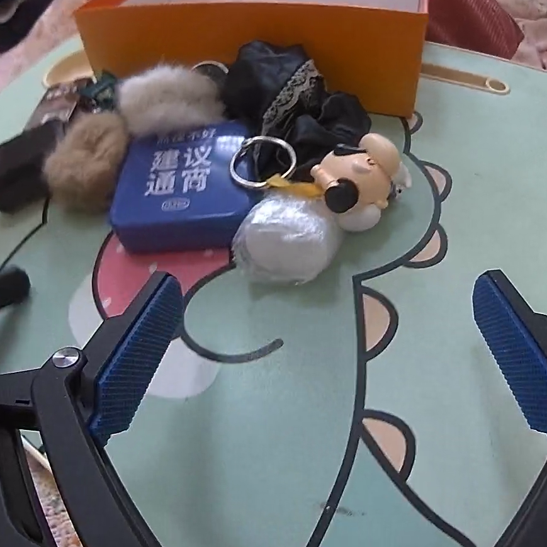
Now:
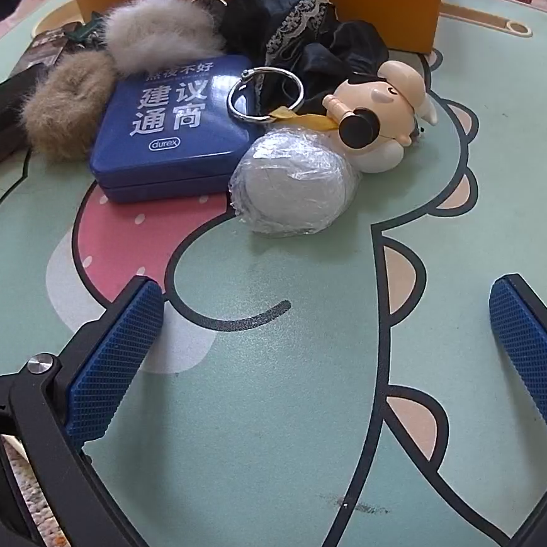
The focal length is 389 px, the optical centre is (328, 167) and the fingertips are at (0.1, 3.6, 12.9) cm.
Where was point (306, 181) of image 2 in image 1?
[295, 242]
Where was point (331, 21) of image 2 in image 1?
[320, 93]
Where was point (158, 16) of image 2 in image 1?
[168, 87]
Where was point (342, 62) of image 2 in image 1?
[329, 132]
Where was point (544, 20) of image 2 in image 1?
[522, 75]
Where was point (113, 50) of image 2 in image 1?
[127, 115]
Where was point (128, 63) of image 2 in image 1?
[140, 128]
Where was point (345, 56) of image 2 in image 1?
[332, 127]
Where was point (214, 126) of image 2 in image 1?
[218, 189]
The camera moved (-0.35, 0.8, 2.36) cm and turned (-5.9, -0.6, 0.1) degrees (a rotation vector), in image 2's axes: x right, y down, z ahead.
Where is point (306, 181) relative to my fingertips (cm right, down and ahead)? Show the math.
Match in image 1: (295, 242)
Lens distortion: too large to triangulate
Estimated depth ≈ 11.3 cm
Right of the camera = (x − centre x) × depth / focal length = (306 − 328) × 11.3 / 389 = -0.6 cm
Down from the camera = (y − centre y) × depth / focal length = (181 − 167) × 11.3 / 389 = 0.4 cm
Offset = (right, down, depth) − fingertips = (-0.6, 0.4, 11.3) − (0.1, 3.6, 12.9) = (-0.7, -3.2, -1.6) cm
Between the fingers? no
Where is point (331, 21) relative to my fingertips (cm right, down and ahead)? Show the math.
Match in image 1: (320, 93)
Lens distortion: too large to triangulate
Estimated depth ≈ 16.3 cm
Right of the camera ≈ 0.1 cm
Down from the camera ≈ -6.4 cm
Offset = (right, down, depth) − fingertips = (0.1, -6.4, 16.3) − (0.1, 3.6, 12.9) = (0.0, -10.0, 3.4) cm
Between the fingers? no
